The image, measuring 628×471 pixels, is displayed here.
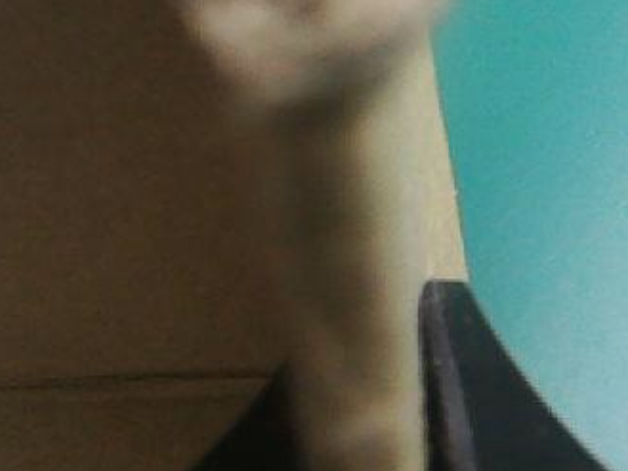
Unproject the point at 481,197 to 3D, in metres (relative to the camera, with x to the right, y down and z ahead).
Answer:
(0.043, -0.010, 0.242)

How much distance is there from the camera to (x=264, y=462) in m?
0.082

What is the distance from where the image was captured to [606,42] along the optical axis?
0.827ft

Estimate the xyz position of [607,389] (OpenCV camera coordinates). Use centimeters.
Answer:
(6.5, 3.4, 21.2)

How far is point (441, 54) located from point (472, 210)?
50mm

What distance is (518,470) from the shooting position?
80mm

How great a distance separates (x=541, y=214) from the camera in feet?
0.770

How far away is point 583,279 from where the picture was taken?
0.736 feet

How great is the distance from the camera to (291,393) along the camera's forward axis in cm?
9.3

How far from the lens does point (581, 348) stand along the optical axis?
0.712ft

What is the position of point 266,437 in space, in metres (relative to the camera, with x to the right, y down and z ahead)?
(-0.004, 0.017, 0.086)

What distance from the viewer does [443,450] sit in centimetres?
8.7

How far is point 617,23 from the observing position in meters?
0.254
